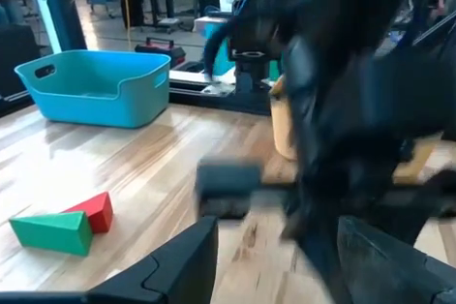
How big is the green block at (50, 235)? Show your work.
Real span ≈ 6.1 cm
Endpoints: (19, 238), (91, 232)
Span in pixels = √((91 − 19)² + (238 − 232)²) = 72 px
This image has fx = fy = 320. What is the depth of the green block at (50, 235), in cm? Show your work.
Depth = focal length × real span / span in pixels = 320 × 6.1 / 72 = 27.1 cm
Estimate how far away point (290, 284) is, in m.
0.244
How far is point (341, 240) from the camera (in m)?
0.103
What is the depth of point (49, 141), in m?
0.434
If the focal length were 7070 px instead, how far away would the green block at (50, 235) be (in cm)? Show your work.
Depth = focal length × real span / span in pixels = 7070 × 6.1 / 72 = 599.0 cm
